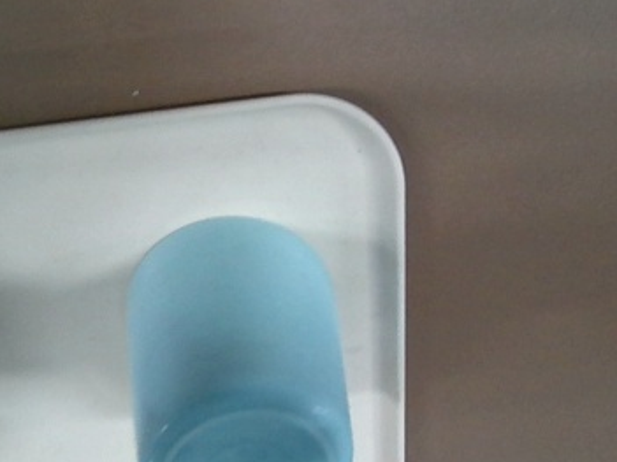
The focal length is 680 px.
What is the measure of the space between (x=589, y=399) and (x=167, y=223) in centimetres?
19.6

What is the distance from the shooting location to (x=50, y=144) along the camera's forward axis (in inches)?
8.37

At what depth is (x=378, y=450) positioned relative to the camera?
286 mm

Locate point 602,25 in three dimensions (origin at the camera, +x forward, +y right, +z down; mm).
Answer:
(232, 95, -67)

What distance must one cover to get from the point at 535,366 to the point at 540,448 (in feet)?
0.151

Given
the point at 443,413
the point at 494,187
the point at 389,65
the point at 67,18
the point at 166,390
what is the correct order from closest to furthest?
1. the point at 166,390
2. the point at 67,18
3. the point at 389,65
4. the point at 494,187
5. the point at 443,413

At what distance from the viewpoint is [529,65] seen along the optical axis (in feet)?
0.764

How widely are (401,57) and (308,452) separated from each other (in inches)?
5.02

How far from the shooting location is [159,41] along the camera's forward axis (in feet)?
0.682

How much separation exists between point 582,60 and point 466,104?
0.134 feet

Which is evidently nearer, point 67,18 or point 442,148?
point 67,18

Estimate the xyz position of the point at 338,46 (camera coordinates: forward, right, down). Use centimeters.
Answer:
(21.8, 0.9, -5.8)

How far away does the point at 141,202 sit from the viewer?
22.5cm

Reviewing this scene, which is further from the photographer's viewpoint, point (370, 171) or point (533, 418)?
point (533, 418)

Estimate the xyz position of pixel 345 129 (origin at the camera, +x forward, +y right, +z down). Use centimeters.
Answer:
(22.7, 1.2, -3.3)

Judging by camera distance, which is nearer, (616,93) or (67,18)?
(67,18)

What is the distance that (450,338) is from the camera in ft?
0.890

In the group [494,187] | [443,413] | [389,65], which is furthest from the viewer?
[443,413]

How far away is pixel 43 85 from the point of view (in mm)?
206

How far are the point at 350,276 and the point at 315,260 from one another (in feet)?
0.058

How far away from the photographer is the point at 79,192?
8.67 inches

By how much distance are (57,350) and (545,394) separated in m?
0.200

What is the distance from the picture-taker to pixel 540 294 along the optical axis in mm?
271
